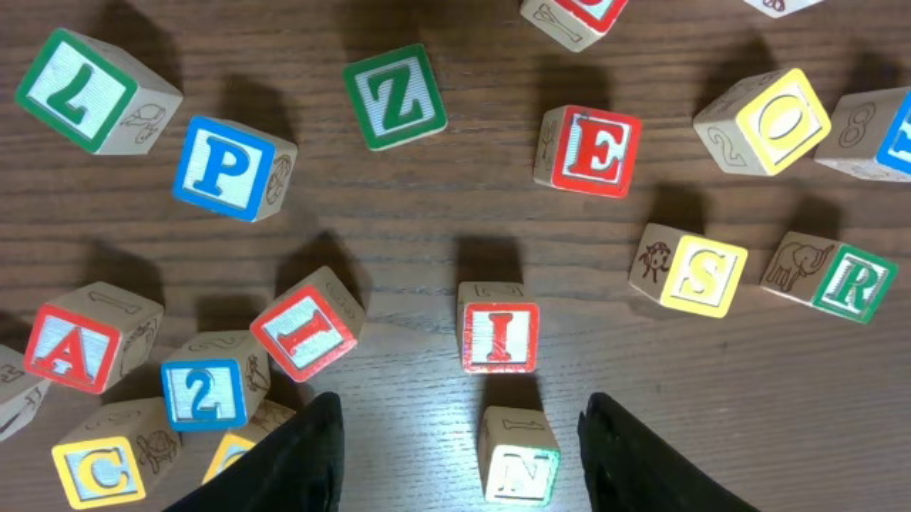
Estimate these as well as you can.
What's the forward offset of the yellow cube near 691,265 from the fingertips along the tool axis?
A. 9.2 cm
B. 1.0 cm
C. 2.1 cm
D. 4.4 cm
A.
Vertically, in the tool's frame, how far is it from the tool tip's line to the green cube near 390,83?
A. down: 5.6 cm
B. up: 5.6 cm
B.
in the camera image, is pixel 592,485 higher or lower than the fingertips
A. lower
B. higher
A.
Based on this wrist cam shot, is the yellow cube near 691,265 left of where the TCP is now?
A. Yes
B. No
B.
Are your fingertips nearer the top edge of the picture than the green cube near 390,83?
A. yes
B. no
B.
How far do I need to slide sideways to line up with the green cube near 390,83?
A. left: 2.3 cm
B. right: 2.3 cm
A.
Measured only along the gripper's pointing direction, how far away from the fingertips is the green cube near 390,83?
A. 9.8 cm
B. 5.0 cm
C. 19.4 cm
A.
